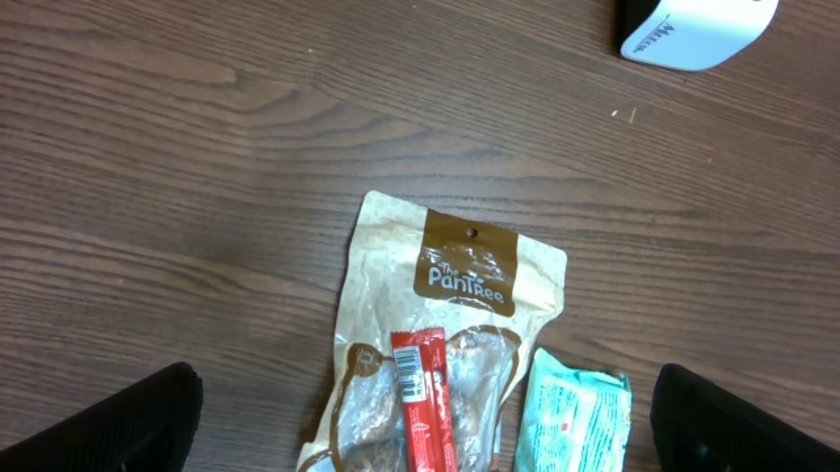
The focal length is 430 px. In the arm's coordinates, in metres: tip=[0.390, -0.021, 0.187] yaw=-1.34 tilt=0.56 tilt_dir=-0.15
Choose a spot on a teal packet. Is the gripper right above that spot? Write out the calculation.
Teal packet: pixel (584, 395)
Going straight down, the gripper lands at: (355, 307)
Error right in the picture: about 0.027 m
Error up in the picture: about 0.003 m
Picture right, in the arm's axes = (cos(yaw), sin(yaw)) = (cos(-1.34), sin(-1.34)) = (0.229, -0.973)
Picture up, in the arm's axes = (-sin(yaw), cos(yaw)) = (0.973, 0.229)
Move = error right * picture right + error up * picture up = 0.027 * (0.229, -0.973) + 0.003 * (0.973, 0.229) = (0.009, -0.026) m
Target = tip + move = (0.390, -0.021) + (0.009, -0.026) = (0.399, -0.047) m
Distance to move = sqrt(0.009^2 + (-0.026)^2) = 0.028 m
Lined up (within 0.02 m)? 0.028 >= 0.02, so no
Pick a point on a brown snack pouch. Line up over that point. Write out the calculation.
Brown snack pouch: pixel (448, 273)
Going straight down, the gripper lands at: (355, 307)
Error right in the picture: about 0.058 m
Error up in the picture: about 0.022 m
Picture right, in the arm's axes = (cos(yaw), sin(yaw)) = (cos(-1.34), sin(-1.34)) = (0.229, -0.973)
Picture up, in the arm's axes = (-sin(yaw), cos(yaw)) = (0.973, 0.229)
Move = error right * picture right + error up * picture up = 0.058 * (0.229, -0.973) + 0.022 * (0.973, 0.229) = (0.035, -0.051) m
Target = tip + move = (0.390, -0.021) + (0.035, -0.051) = (0.425, -0.072) m
Distance to move = sqrt(0.035^2 + (-0.051)^2) = 0.062 m
Lined up to begin with (within 0.02 m)? 0.062 >= 0.02, so no
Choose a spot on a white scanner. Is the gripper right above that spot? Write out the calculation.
White scanner: pixel (684, 34)
Going straight down, the gripper lands at: (355, 307)
Error right in the picture: about 0.225 m
Error up in the picture: about 0.195 m
Picture right, in the arm's axes = (cos(yaw), sin(yaw)) = (cos(-1.34), sin(-1.34)) = (0.229, -0.973)
Picture up, in the arm's axes = (-sin(yaw), cos(yaw)) = (0.973, 0.229)
Move = error right * picture right + error up * picture up = 0.225 * (0.229, -0.973) + 0.195 * (0.973, 0.229) = (0.241, -0.174) m
Target = tip + move = (0.390, -0.021) + (0.241, -0.174) = (0.631, -0.195) m
Distance to move = sqrt(0.241^2 + (-0.174)^2) = 0.297 m
Lined up (within 0.02 m)? 0.297 >= 0.02, so no
